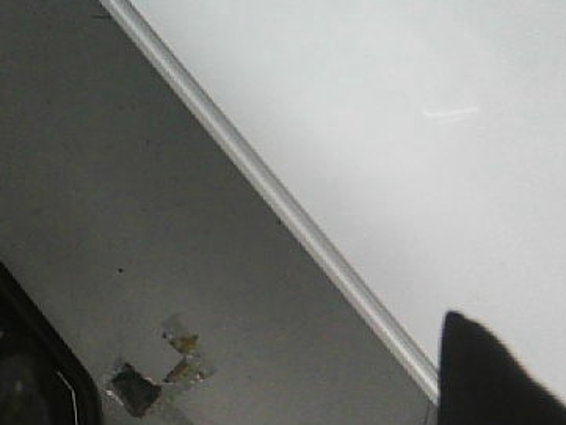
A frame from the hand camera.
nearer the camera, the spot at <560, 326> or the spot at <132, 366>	spot at <560, 326>
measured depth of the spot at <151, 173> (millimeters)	977
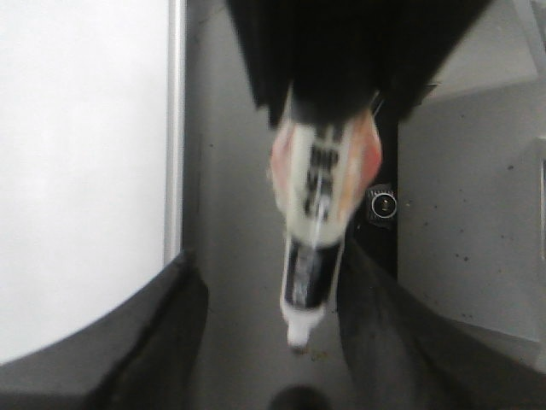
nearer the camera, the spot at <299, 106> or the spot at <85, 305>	spot at <299, 106>
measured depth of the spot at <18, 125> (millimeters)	276
